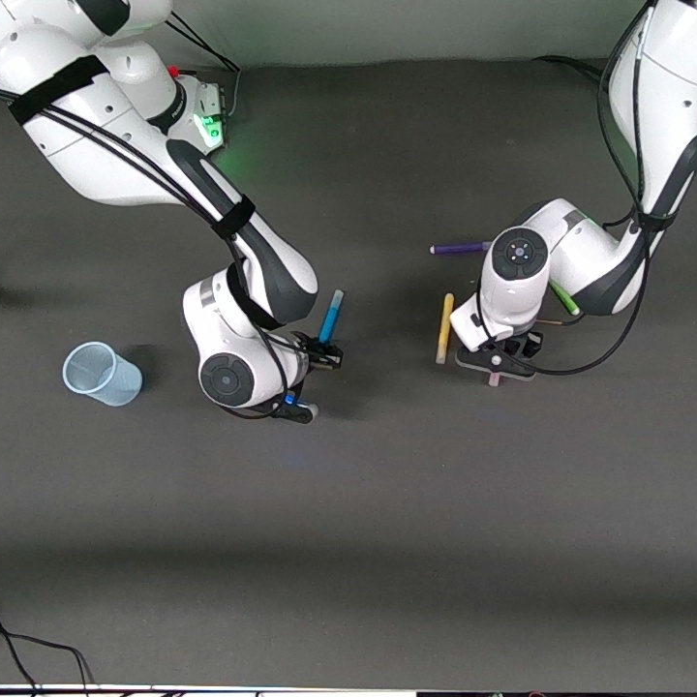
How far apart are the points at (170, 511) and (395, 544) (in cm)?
37.0
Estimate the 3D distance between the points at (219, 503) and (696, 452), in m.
0.784
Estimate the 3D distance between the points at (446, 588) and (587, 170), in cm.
80.8
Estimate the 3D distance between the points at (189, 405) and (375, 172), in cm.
56.1
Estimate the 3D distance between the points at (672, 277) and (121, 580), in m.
1.059
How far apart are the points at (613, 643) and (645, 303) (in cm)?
56.3
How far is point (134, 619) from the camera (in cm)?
97.9
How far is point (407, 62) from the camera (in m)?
1.328
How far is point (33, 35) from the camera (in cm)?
61.1
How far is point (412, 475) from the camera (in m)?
1.039
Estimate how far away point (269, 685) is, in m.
0.942
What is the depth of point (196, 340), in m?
0.785
